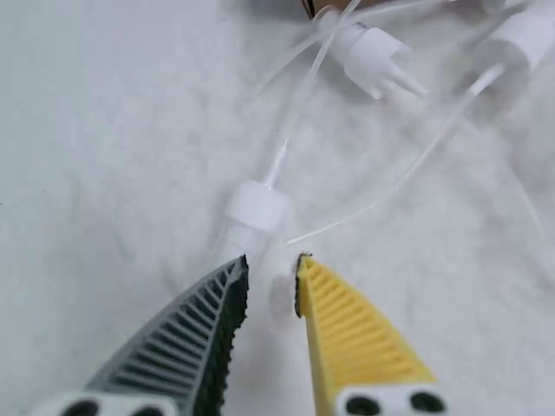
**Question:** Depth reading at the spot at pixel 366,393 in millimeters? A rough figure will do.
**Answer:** 78 millimetres

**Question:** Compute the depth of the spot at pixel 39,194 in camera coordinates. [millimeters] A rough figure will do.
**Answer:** 185 millimetres

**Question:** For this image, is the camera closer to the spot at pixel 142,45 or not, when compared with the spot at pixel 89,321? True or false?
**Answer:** False

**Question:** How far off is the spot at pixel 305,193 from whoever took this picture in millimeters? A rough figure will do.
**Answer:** 160 millimetres

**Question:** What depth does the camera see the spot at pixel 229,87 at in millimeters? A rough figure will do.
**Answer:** 180 millimetres

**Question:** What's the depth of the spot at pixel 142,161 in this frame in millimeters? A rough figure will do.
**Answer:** 180 millimetres

